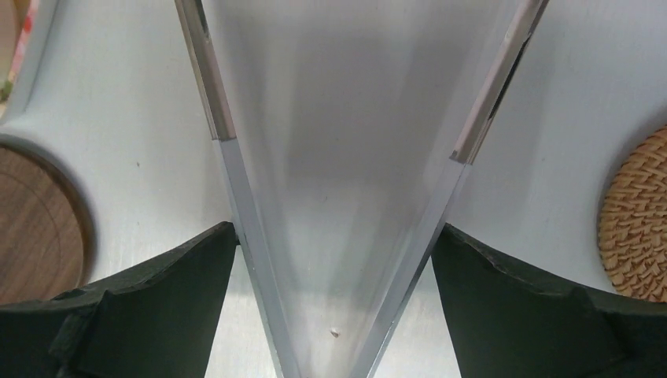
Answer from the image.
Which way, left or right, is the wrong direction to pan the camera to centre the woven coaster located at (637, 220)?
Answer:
left
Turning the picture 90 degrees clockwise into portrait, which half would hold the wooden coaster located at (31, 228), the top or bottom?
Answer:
top
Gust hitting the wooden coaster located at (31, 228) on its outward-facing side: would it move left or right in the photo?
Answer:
right
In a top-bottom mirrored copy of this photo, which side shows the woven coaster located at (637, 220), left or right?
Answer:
right
